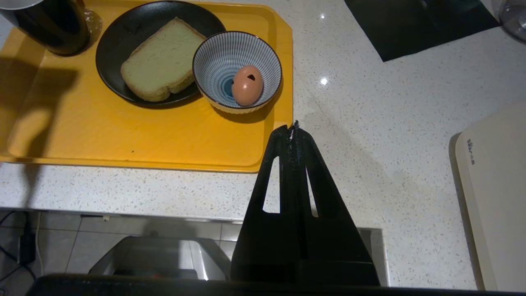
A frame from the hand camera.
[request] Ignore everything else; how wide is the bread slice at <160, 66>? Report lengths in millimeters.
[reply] 131mm
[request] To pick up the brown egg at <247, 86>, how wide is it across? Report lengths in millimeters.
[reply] 39mm
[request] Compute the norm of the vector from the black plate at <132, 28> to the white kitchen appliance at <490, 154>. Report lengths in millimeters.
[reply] 536mm
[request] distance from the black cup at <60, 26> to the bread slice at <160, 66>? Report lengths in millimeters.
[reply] 148mm
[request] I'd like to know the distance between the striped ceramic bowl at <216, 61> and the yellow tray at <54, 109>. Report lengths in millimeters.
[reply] 252mm
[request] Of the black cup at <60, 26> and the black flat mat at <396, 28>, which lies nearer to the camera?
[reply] The black cup
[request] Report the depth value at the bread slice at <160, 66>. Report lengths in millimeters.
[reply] 384mm
